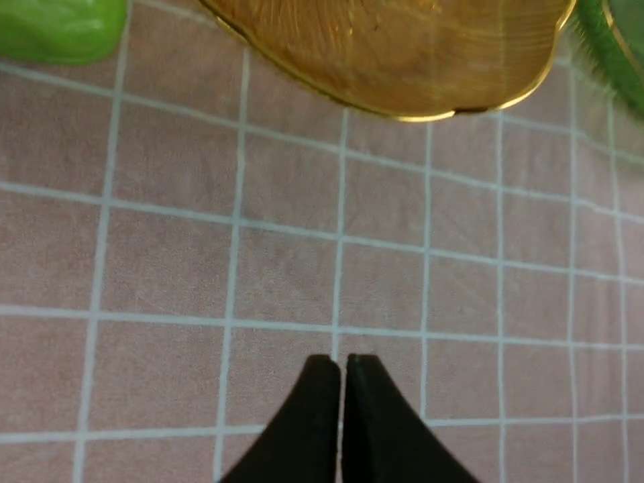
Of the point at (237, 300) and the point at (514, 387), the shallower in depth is the point at (237, 300).
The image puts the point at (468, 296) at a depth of 29.3 cm.
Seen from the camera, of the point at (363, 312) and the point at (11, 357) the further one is the point at (363, 312).
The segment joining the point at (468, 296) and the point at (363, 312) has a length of 6.1 cm.
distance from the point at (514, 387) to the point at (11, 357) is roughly 22.4 cm
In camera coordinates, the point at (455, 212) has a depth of 29.5 cm.
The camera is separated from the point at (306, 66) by 25.2 cm.
